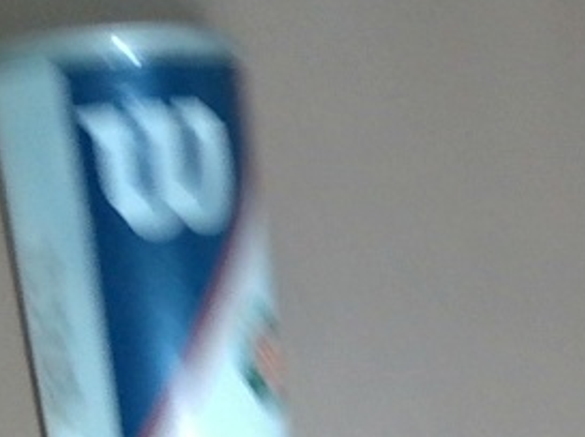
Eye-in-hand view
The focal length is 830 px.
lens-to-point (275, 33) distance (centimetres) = 31
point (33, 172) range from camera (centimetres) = 24
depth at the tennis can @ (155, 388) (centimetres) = 24
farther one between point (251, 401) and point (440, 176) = point (440, 176)
